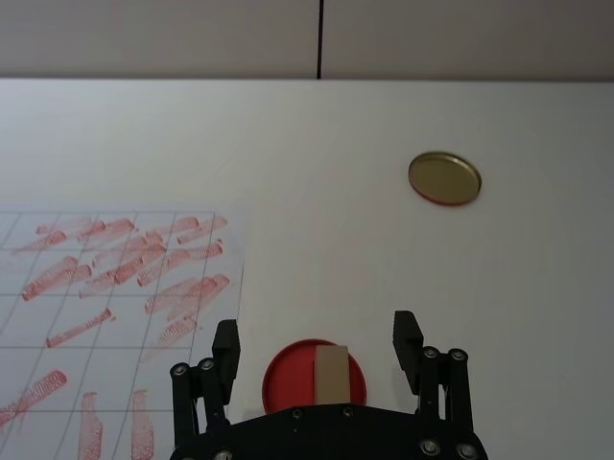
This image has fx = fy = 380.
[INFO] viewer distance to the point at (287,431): 10.6 cm.
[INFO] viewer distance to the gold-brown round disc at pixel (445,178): 34.0 cm.
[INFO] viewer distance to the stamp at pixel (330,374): 21.8 cm.
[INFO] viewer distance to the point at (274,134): 37.0 cm.
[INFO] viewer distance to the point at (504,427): 22.7 cm.
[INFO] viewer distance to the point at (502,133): 37.8 cm.
